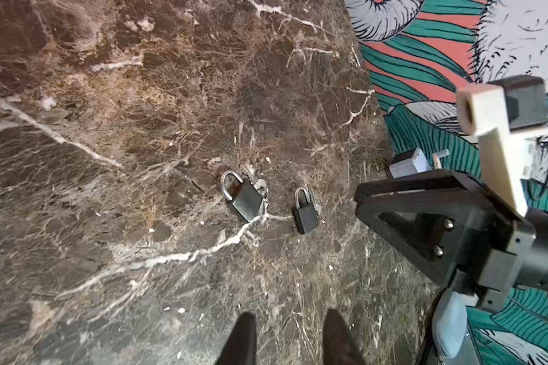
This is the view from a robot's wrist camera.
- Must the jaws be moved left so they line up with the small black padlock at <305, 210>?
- Nope
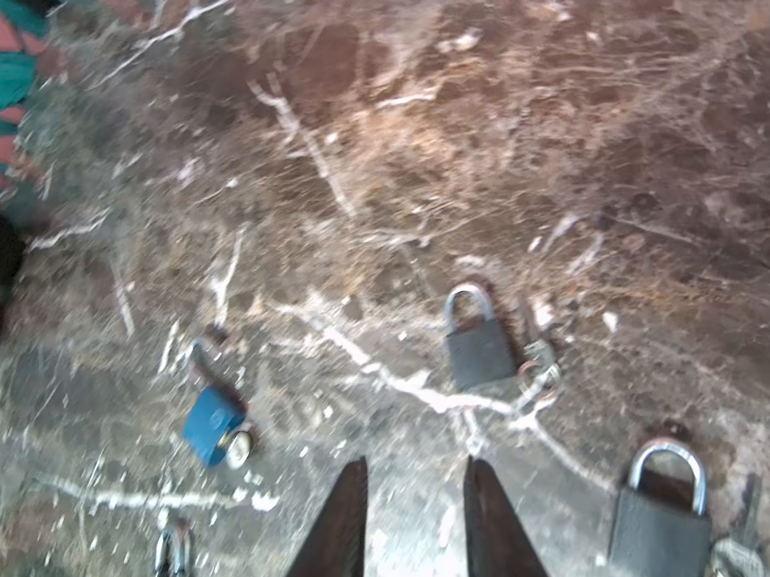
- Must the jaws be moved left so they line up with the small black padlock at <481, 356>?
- Nope
